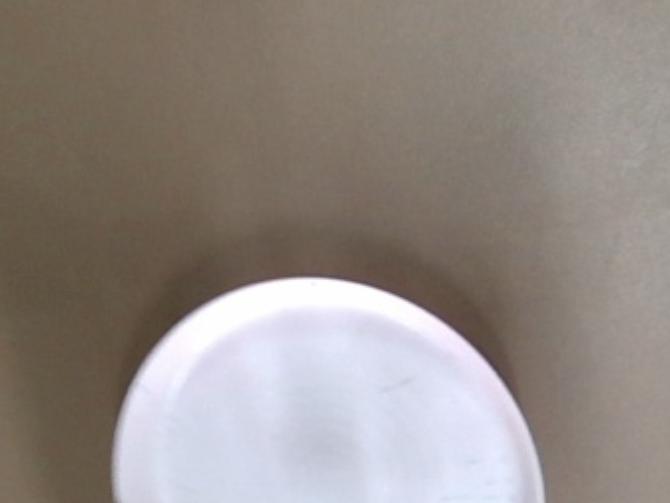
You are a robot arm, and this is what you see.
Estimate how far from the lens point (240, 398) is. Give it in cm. 33.0 cm
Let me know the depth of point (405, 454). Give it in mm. 315 mm
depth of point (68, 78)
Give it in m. 0.345 m
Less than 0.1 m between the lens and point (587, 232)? no
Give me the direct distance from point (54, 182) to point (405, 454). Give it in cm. 19.6 cm
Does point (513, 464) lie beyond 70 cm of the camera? no
